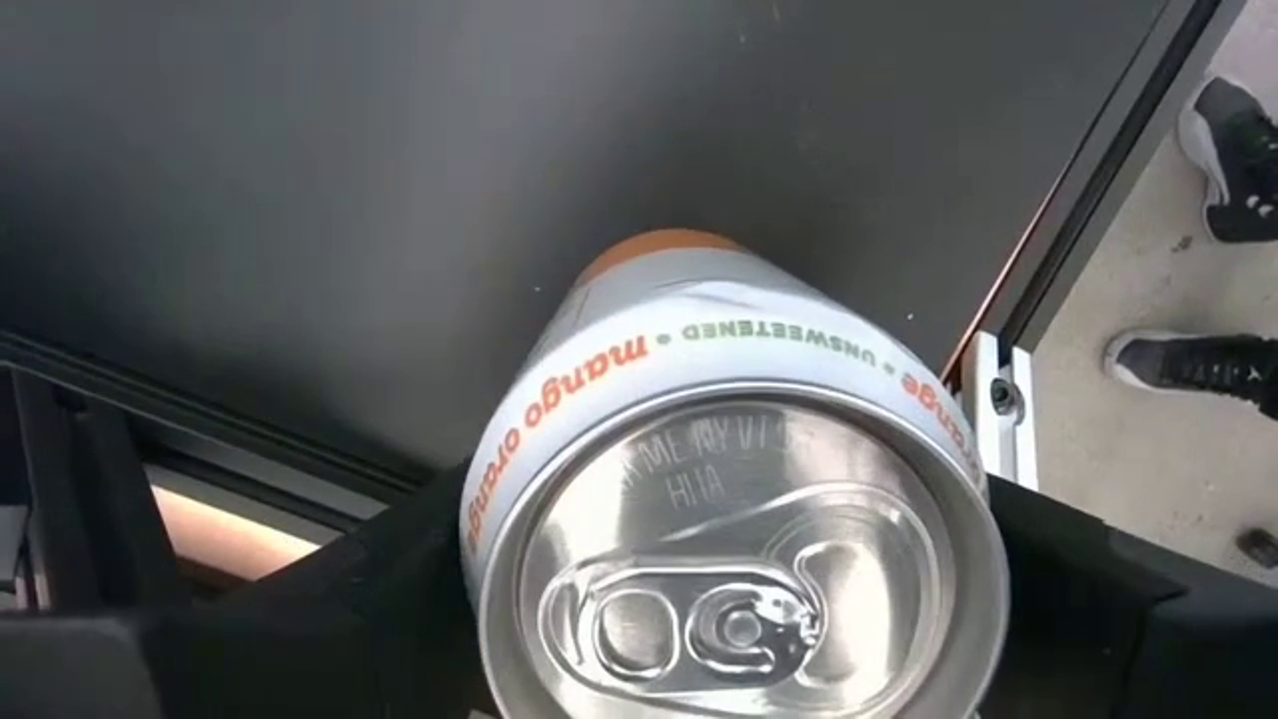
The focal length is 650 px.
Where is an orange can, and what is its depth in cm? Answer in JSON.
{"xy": [729, 498], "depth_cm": 6.7}
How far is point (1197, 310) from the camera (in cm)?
107.2
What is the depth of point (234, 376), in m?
0.19
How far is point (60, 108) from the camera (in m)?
0.17
